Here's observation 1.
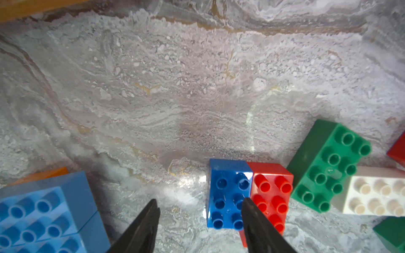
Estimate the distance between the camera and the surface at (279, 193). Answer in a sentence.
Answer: Looking through the camera, the surface at (279, 193) is about 4.4 inches away.
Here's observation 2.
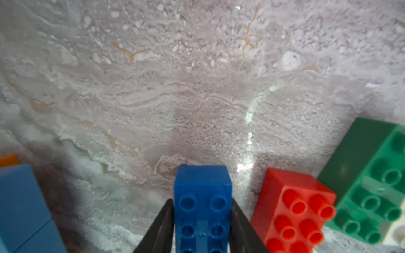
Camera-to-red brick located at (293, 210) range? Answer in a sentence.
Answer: From the lens, the red brick located at (293, 210) is about 3.1 inches away.
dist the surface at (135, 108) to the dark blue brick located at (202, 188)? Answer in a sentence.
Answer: A string stretched from the surface at (135, 108) to the dark blue brick located at (202, 188) would measure 2.3 inches.
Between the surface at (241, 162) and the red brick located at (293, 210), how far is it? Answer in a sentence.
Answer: The red brick located at (293, 210) and the surface at (241, 162) are 1.4 inches apart.
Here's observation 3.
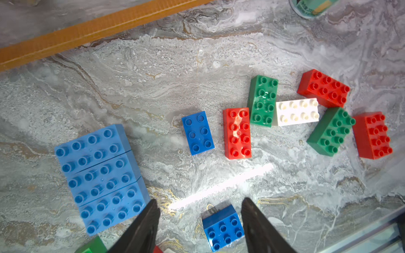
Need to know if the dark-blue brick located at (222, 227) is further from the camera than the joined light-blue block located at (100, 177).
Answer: Yes
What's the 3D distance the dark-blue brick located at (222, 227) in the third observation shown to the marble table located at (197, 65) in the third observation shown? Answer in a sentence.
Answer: The 3D distance between the dark-blue brick located at (222, 227) in the third observation shown and the marble table located at (197, 65) in the third observation shown comes to 8.2 inches.
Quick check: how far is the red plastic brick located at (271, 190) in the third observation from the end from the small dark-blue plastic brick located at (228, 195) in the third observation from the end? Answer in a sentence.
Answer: In the real scene, the red plastic brick located at (271, 190) in the third observation from the end and the small dark-blue plastic brick located at (228, 195) in the third observation from the end are separated by 1.3 inches, point to point.
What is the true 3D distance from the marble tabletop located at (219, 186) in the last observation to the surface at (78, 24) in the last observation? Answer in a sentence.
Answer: distance from the marble tabletop located at (219, 186) in the last observation to the surface at (78, 24) in the last observation is roughly 10.9 inches
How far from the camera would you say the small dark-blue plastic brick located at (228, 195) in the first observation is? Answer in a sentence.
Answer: The image puts the small dark-blue plastic brick located at (228, 195) in the first observation at a depth of 4.3 inches.
